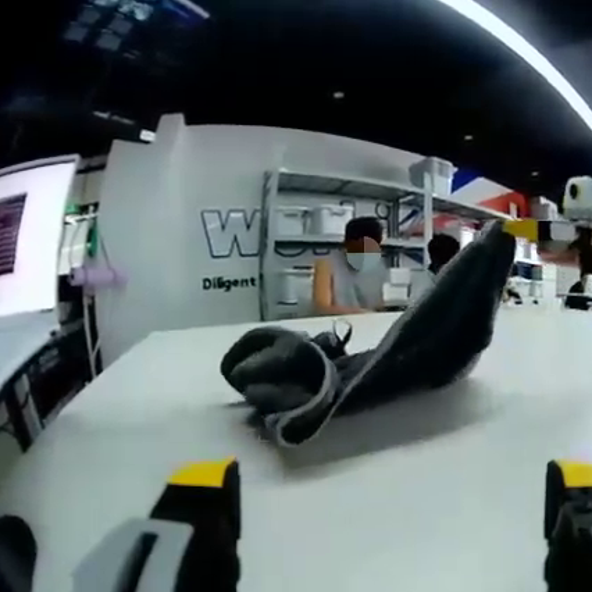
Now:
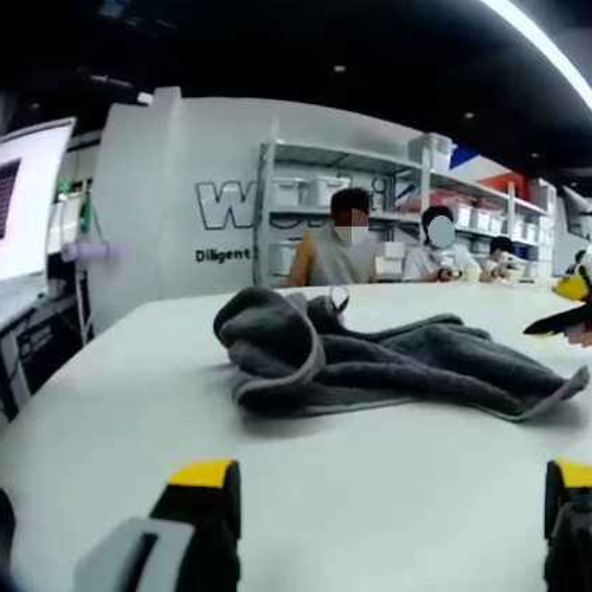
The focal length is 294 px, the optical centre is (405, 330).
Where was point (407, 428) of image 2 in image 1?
[418, 451]
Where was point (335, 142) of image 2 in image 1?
[337, 170]
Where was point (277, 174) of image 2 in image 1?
[280, 203]
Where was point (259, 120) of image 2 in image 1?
[262, 148]
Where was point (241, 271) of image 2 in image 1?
[247, 299]
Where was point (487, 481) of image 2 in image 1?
[495, 498]
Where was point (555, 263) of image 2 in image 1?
[559, 282]
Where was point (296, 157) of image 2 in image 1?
[299, 186]
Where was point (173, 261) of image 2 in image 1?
[180, 289]
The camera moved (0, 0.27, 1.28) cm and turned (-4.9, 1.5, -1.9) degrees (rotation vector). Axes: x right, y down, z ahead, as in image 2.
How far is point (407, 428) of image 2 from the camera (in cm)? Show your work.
In image 1: (418, 451)
Lens distortion: too large to triangulate
Depth ≈ 24.6 cm
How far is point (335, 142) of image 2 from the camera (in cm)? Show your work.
In image 1: (337, 170)
Lens distortion: too large to triangulate
Depth ≈ 247.5 cm
